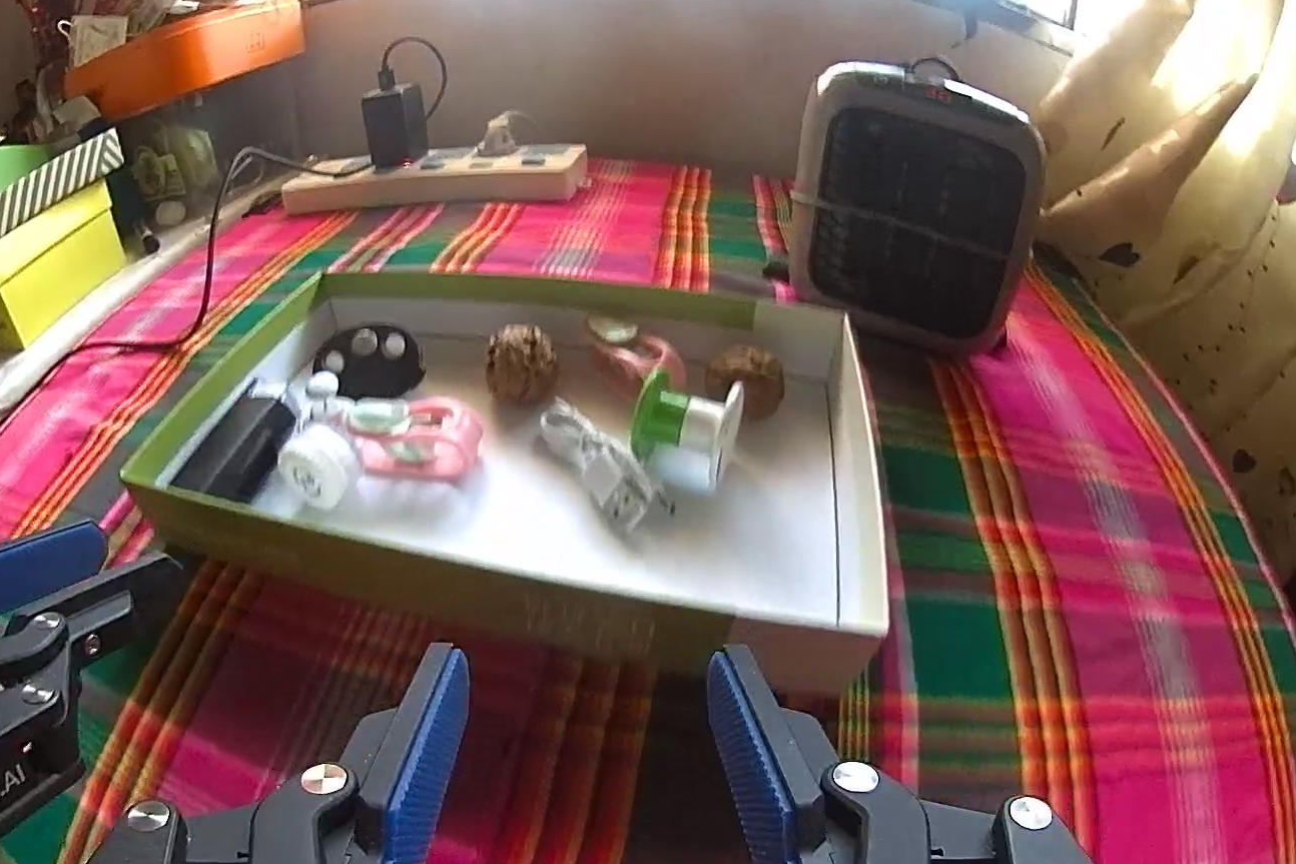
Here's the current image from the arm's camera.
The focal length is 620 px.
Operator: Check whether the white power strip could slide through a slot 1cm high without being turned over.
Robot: No.
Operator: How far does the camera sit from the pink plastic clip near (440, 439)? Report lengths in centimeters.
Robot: 20.1cm.
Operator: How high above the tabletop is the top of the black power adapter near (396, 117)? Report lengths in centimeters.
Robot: 8.9cm.
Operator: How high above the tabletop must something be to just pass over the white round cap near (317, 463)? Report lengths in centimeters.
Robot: 2.9cm.
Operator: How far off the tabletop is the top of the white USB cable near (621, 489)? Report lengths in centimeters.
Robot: 1.7cm.
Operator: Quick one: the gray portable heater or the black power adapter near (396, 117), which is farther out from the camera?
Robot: The black power adapter.
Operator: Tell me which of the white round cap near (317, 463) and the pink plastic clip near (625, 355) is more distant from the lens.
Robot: The pink plastic clip.
